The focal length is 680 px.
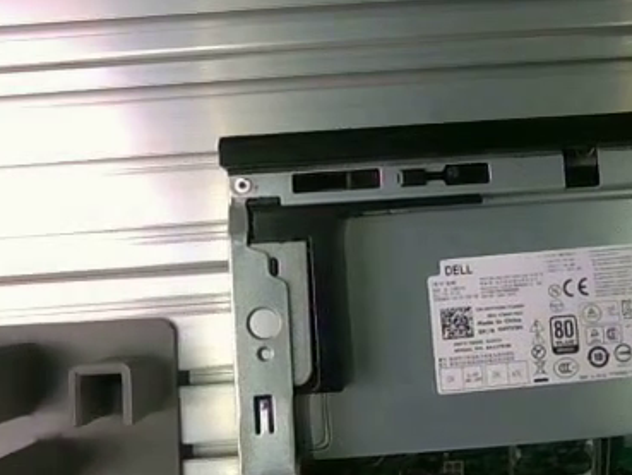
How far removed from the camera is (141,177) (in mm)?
387

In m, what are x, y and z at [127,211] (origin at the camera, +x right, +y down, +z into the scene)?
(-0.103, -0.014, 0.386)

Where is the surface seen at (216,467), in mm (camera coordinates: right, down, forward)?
(-53, 124, 373)

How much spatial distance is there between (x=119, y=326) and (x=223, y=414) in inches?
2.90

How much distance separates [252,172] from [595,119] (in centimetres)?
10.7

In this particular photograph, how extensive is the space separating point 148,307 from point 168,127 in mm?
100

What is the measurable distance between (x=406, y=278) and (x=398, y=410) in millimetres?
42

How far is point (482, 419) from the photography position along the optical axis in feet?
0.687

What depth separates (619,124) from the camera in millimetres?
201

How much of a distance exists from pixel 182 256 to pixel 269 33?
134 millimetres

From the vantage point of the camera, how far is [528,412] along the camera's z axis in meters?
0.208

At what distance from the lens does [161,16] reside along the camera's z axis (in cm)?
39.2

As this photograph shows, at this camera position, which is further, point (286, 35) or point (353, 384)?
point (286, 35)

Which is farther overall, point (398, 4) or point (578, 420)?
point (398, 4)

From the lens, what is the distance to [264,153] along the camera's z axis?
20.8cm

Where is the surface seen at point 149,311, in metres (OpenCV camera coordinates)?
(-0.090, 0.040, 0.381)

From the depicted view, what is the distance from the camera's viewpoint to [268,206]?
0.209 metres

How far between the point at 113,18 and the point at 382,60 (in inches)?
6.03

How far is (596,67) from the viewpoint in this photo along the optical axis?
0.369 metres

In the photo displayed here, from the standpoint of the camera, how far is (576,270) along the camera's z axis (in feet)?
0.686
